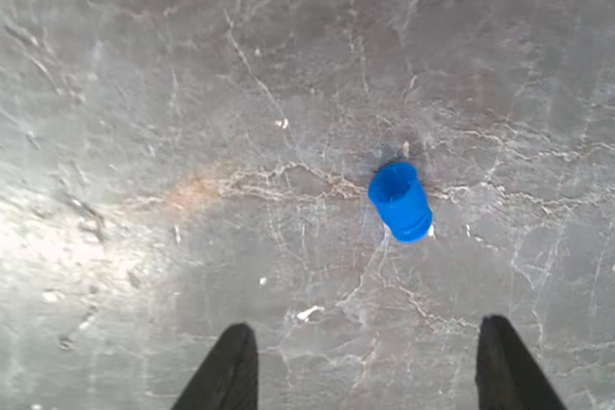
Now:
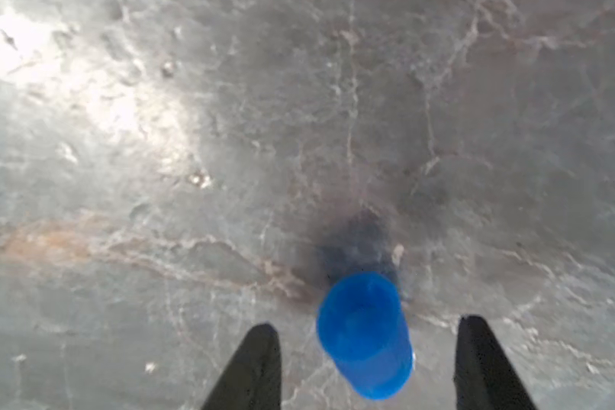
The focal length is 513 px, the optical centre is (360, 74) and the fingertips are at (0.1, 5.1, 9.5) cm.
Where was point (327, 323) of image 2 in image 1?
[379, 200]
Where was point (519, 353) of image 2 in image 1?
[497, 209]
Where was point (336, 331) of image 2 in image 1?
[385, 203]
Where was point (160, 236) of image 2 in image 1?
[262, 169]
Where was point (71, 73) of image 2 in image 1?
[203, 68]
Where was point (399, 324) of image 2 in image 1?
[420, 195]
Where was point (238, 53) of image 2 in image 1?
[295, 35]
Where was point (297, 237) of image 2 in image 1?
[344, 151]
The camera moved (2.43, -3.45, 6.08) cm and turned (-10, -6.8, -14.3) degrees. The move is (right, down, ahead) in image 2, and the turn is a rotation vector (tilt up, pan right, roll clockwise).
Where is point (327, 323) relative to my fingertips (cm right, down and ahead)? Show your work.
Same point in image 1: (379, 200)
Lens distortion: small
Corrected for the turn = (379, 200) rotated by (10, 6.8, 14.3) degrees = (418, 118)
Shift in y = 118 - 323 = -205 px
Pixels from centre = 118 - 74 = 44 px
Depth = (focal length * move down - pixels from centre * move ahead) / shift = (513 * (-3.45) - 44 * 6.08) / (-205) = (-1769.85 - 267.52) / (-205) = -2037.37 / (-205) = 9.9 cm
Right of the camera: about -0.6 cm
Down from the camera: about 4.5 cm
Offset = (right, down, depth) - fingertips = (-0.6, 4.5, 9.9) - (0.1, 5.1, 9.5) = (-0.7, -0.6, 0.4) cm
Between the fingers? maybe
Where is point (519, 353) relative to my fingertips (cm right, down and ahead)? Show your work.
Same point in image 1: (497, 209)
Lens distortion: small
Corrected for the turn = (497, 209) rotated by (10, 6.8, 14.3) degrees = (531, 157)
Shift in y = 157 - 353 = -196 px
Pixels from centre = 157 - 74 = 83 px
Depth = (focal length * move down - pixels from centre * move ahead) / shift = (513 * (-3.45) - 83 * 6.08) / (-196) = (-1769.85 - 504.64) / (-196) = -2274.49 / (-196) = 11.6 cm
Right of the camera: about 3.6 cm
Down from the camera: about 5.9 cm
Offset = (right, down, depth) - fingertips = (3.6, 5.9, 11.6) - (0.1, 5.1, 9.5) = (3.5, 0.8, 2.1) cm
Between the fingers? no
